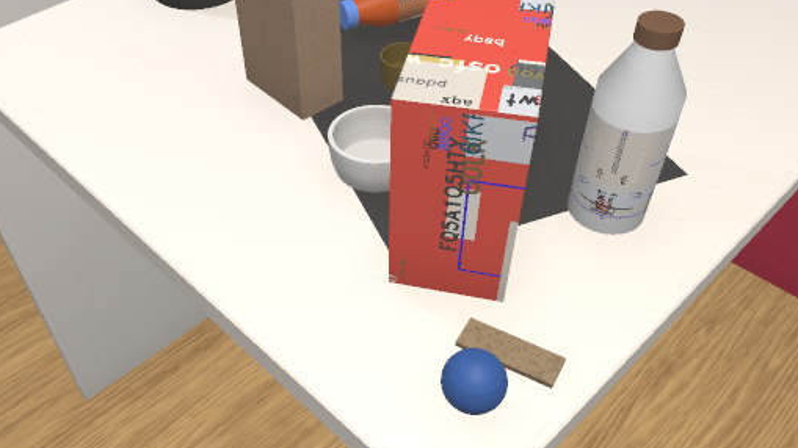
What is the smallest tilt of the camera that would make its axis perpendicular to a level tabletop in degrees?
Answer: 46
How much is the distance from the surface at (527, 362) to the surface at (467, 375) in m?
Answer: 0.068
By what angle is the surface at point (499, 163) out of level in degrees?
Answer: 90
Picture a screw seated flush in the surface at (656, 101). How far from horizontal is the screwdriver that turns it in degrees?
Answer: 28
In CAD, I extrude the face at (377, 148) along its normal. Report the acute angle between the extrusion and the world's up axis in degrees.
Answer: 0
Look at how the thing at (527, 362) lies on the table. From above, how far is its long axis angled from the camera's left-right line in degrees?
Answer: 29
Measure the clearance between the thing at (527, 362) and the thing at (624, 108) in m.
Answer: 0.133
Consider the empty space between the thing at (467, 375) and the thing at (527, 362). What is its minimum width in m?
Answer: 0.017
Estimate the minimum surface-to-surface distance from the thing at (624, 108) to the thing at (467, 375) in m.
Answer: 0.172
